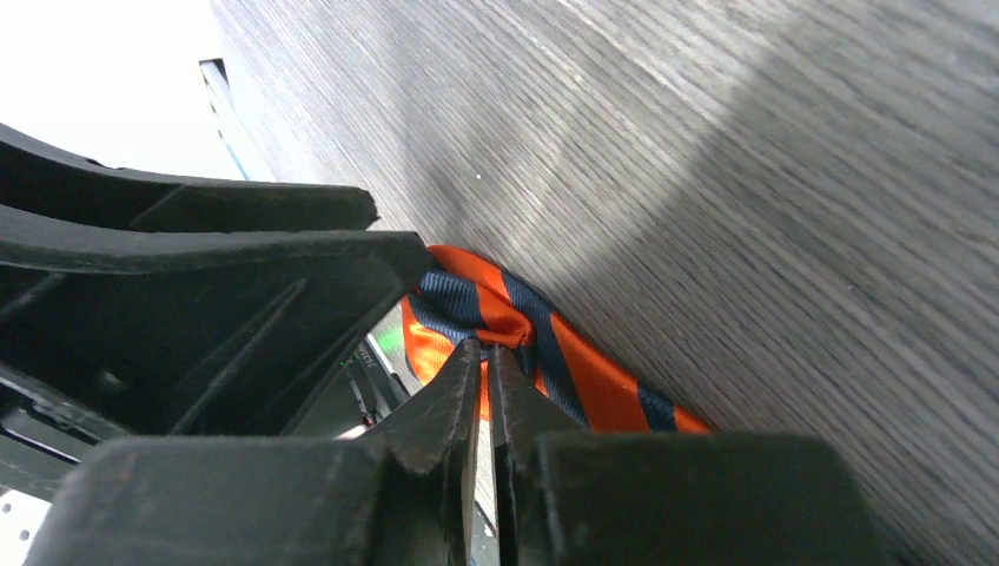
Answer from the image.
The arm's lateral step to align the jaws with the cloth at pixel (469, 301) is 4 millimetres to the left.
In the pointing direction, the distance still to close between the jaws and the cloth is 14 millimetres.
